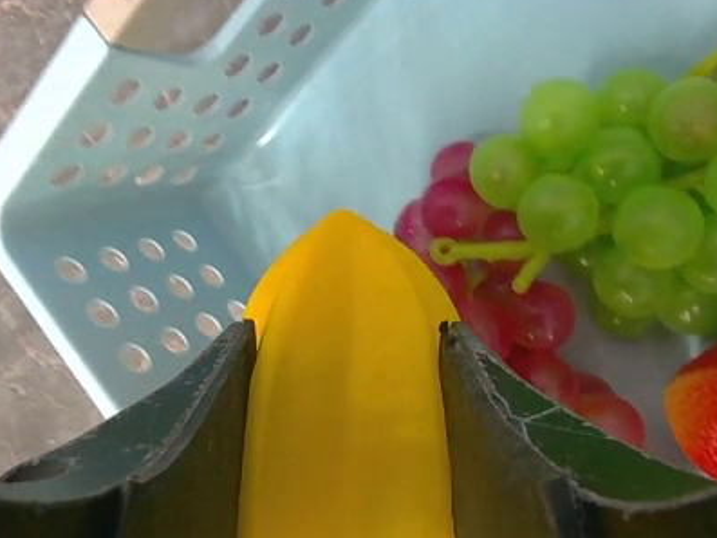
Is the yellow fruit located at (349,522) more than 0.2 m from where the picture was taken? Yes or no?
no
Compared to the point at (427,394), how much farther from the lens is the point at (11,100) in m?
0.149 m
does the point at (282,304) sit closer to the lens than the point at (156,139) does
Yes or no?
yes
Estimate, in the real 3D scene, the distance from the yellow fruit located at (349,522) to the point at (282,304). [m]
0.042 m
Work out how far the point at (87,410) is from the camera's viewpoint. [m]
0.288 m
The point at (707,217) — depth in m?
0.152 m
